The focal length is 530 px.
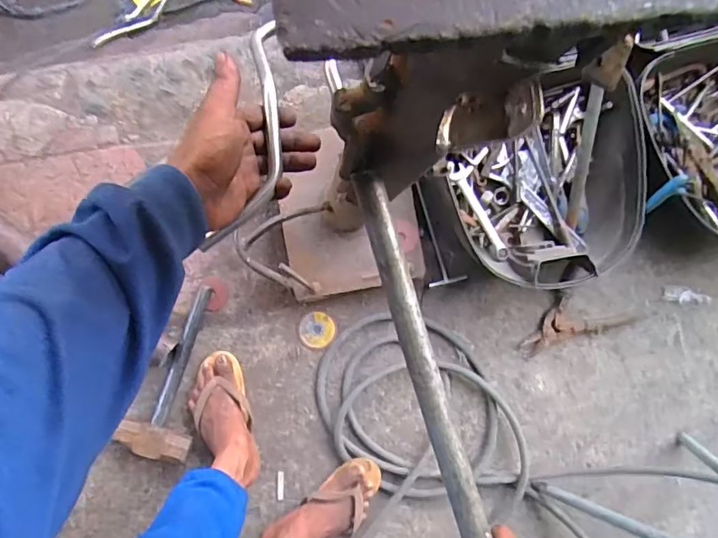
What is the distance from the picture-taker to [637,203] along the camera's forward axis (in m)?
0.907

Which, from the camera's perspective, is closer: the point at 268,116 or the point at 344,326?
the point at 268,116

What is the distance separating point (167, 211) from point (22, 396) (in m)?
0.136

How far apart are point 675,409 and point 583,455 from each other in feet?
0.650

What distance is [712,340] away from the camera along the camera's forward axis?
3.355ft

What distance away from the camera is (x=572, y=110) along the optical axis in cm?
94.3

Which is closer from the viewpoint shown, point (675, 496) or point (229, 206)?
point (229, 206)

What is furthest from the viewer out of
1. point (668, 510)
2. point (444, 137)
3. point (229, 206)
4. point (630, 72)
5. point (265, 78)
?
point (668, 510)

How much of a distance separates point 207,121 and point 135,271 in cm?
11.6

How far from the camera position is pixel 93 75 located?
0.923m

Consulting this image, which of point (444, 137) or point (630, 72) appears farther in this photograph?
point (630, 72)

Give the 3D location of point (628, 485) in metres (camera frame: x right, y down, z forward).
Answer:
(0.516, 0.414, 1.018)

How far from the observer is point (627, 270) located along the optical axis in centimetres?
102.0

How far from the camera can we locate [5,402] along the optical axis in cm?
24.1

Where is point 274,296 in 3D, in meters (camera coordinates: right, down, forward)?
(-0.158, 0.052, 0.980)

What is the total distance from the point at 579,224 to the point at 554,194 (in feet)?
0.234

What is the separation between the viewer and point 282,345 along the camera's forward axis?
981 mm

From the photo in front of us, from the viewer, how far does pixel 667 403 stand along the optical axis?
3.363 feet

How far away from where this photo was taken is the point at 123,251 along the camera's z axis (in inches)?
11.61

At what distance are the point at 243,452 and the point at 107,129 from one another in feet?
2.047

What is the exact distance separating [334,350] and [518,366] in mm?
354

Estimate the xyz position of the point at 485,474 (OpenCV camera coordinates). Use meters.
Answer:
(0.236, 0.386, 0.990)

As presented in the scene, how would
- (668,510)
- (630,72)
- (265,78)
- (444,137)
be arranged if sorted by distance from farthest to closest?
(668,510), (630,72), (265,78), (444,137)
